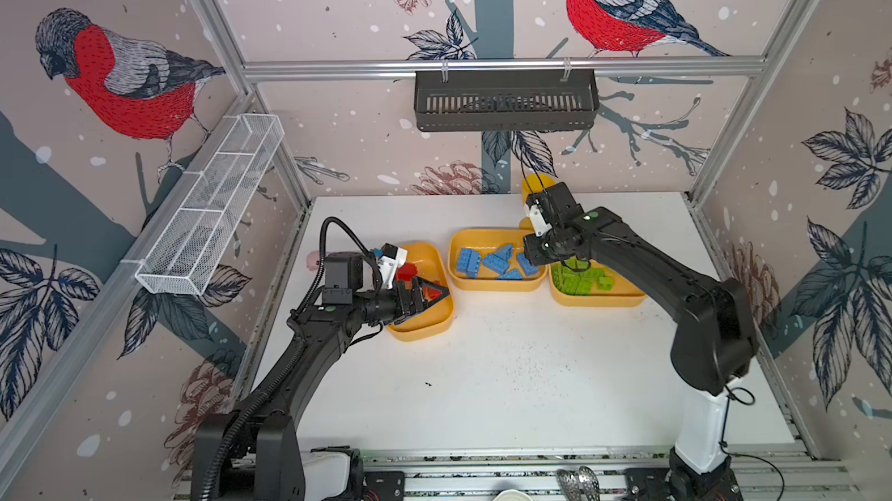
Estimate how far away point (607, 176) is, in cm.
125.4
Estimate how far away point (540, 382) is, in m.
0.89
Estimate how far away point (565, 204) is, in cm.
73.2
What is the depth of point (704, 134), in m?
1.13
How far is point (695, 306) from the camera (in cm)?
50.5
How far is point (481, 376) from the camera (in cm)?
89.4
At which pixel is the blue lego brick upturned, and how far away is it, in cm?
(468, 259), 106.8 cm
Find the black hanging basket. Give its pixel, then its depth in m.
(566, 99), 0.979 m
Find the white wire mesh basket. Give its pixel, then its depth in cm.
(227, 171), 87.2 cm
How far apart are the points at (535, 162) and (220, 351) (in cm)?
92.6
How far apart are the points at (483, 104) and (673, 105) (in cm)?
49.5
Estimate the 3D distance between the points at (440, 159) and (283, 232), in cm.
50.5
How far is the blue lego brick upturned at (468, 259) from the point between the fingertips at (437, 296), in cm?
25.9
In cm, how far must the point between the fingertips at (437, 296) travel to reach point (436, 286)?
5.9
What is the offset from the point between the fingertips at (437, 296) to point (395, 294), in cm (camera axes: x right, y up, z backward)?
-6.8, 1.7, 7.6
